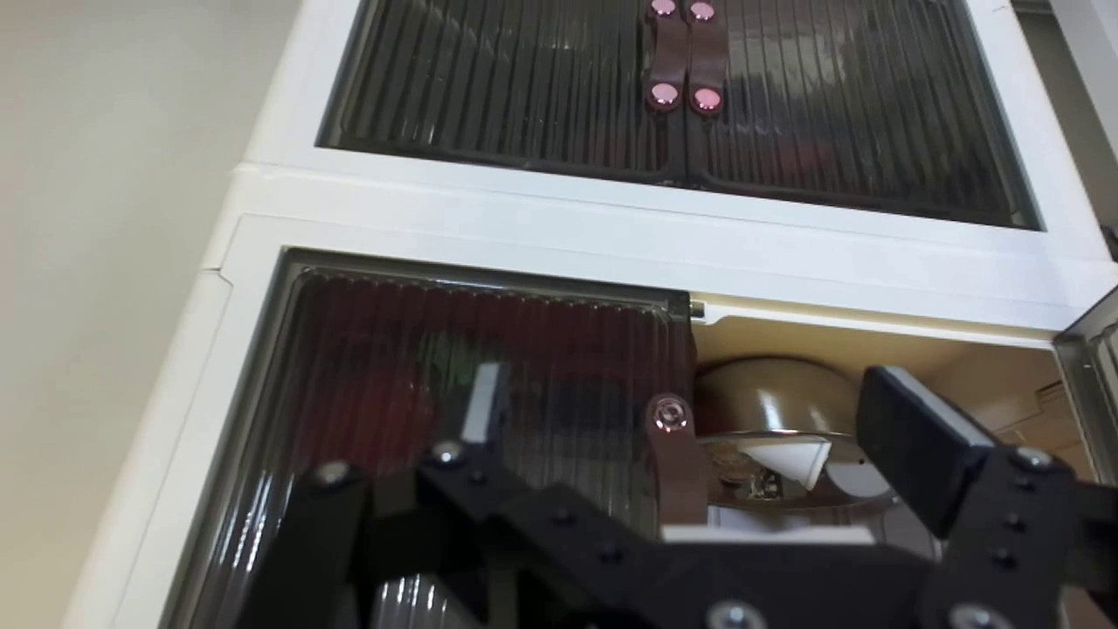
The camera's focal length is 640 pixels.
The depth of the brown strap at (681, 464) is 264 millimeters.
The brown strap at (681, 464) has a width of 22 millimeters.
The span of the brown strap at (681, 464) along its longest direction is 55 millimeters.
